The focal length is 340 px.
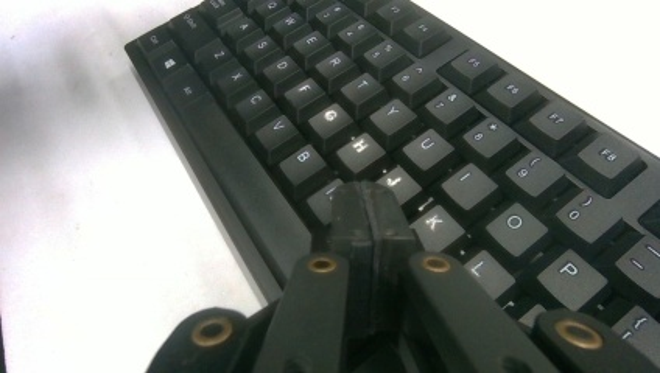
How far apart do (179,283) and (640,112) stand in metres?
0.200

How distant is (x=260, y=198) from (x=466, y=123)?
0.079 m

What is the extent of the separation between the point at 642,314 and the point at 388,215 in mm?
71

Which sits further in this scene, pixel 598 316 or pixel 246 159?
pixel 246 159

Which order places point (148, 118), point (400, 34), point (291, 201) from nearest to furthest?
1. point (291, 201)
2. point (400, 34)
3. point (148, 118)

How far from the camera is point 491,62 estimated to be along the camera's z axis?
0.434 ft

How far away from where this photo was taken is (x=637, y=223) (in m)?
0.100

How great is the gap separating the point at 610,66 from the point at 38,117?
29.0 centimetres

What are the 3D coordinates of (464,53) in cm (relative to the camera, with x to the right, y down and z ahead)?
(5.5, -5.4, 13.6)

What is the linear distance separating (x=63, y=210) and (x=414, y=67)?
0.546 feet

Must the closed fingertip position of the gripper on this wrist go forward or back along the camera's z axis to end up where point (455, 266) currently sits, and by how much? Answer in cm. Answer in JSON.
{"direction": "back", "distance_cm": 4.5}

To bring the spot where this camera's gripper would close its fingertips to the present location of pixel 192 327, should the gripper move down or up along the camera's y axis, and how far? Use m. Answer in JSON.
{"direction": "down", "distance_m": 0.017}

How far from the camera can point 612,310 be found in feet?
0.291

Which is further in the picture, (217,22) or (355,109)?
(217,22)

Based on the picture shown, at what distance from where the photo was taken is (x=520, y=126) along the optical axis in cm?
12.0

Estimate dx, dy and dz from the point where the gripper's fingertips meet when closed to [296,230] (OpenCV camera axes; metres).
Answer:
(-0.020, 0.008, 0.001)

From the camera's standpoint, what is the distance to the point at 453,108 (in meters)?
0.125

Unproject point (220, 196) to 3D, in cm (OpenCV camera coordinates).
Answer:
(-4.1, 0.4, 12.8)

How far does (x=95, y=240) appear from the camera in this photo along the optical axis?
0.466 feet

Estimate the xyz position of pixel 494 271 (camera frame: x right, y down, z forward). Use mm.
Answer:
(47, 24, 96)

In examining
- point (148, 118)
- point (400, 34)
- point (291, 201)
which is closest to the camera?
point (291, 201)

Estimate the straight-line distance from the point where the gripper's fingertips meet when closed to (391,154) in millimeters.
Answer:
26

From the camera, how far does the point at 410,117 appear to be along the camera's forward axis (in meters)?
0.126

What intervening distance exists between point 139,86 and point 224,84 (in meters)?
0.070

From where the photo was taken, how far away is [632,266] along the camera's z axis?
0.092 m

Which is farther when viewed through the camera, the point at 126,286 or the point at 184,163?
the point at 184,163

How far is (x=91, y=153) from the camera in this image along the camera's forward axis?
0.544ft
